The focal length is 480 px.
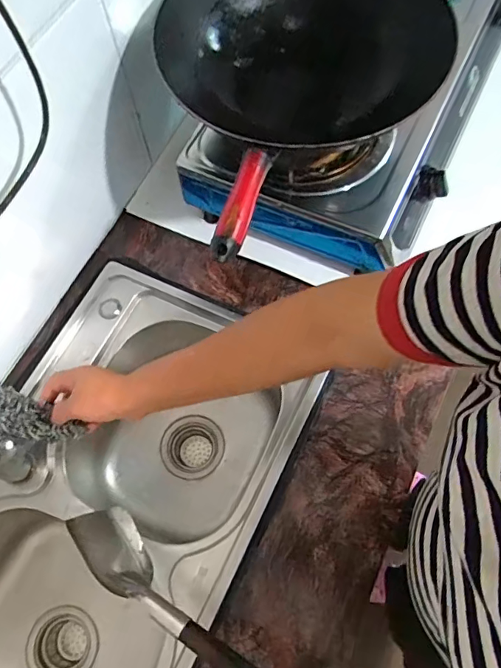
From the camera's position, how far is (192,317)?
737 millimetres

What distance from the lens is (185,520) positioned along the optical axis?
749 millimetres

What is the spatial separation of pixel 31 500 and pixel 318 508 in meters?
0.385

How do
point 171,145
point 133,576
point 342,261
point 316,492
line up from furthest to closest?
1. point 171,145
2. point 342,261
3. point 316,492
4. point 133,576

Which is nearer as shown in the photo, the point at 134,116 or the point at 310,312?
the point at 310,312

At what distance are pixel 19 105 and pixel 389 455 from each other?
0.606m

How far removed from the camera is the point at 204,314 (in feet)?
2.414

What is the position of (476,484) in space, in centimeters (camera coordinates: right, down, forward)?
(14.6, 9.9, 30.5)

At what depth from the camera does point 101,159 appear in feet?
2.403

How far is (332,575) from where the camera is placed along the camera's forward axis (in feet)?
1.854

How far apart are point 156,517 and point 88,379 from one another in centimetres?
33.4

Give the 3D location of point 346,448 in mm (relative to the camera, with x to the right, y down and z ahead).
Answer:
(128, 156, 635)

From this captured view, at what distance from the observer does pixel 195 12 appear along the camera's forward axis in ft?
2.162

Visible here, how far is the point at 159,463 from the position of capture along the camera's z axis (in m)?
0.789

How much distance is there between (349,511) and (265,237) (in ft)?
1.378

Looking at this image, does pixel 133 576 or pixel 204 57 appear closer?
pixel 133 576

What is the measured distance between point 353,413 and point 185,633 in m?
0.344

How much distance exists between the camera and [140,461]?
0.782 m

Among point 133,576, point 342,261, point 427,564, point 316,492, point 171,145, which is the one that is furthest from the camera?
point 171,145

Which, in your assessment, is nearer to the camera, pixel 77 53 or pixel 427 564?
pixel 427 564

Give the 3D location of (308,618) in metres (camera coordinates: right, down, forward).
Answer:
(0.068, 0.342, 0.548)

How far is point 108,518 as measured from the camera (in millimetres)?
527

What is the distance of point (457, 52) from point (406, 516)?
2.167ft
